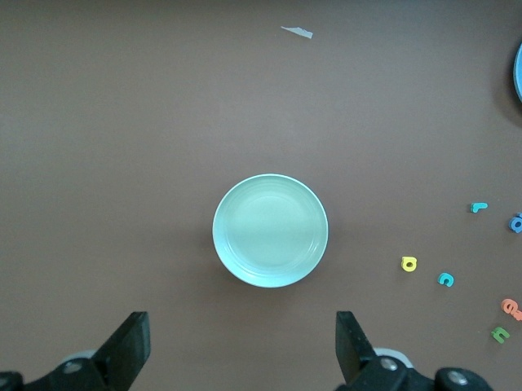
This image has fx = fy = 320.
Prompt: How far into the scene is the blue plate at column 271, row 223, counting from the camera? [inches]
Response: Roughly 22.1 inches from the viewpoint.

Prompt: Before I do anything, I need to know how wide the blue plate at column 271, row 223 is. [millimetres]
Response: Probably around 196 millimetres.

